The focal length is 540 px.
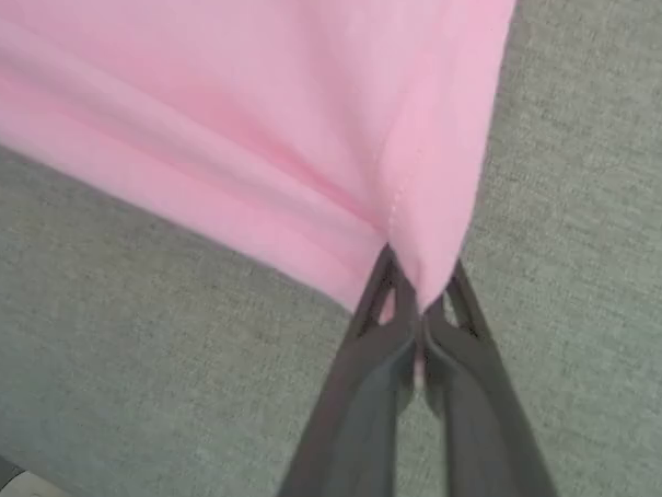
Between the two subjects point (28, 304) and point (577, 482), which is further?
point (28, 304)

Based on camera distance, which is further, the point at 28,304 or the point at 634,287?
the point at 28,304

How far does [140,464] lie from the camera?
6.66 inches

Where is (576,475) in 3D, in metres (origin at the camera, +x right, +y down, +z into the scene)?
(0.064, 0.059, 0.137)

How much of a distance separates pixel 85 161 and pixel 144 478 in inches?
3.71

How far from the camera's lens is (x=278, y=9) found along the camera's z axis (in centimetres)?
15.2

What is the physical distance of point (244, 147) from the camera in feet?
0.499

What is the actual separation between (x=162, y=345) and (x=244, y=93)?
0.252ft

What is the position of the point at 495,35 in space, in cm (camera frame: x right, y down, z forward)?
(4.5, -5.8, 14.0)

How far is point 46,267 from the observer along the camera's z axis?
0.581 feet

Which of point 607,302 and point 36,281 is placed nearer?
point 607,302

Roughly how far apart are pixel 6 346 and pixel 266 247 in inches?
3.58

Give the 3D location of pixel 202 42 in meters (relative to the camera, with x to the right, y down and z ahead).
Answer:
(-0.036, -0.059, 0.156)

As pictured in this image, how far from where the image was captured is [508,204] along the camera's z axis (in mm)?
143

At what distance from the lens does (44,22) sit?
0.542 feet

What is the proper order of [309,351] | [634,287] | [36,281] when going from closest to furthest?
[634,287] → [309,351] → [36,281]

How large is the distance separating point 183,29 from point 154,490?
0.134 metres

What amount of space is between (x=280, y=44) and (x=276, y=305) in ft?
0.244

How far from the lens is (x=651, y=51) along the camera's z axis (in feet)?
0.441

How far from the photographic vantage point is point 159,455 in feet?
0.550

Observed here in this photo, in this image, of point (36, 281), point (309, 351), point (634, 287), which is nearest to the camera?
point (634, 287)

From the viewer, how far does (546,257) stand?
14.0cm

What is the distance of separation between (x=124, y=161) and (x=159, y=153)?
12 millimetres
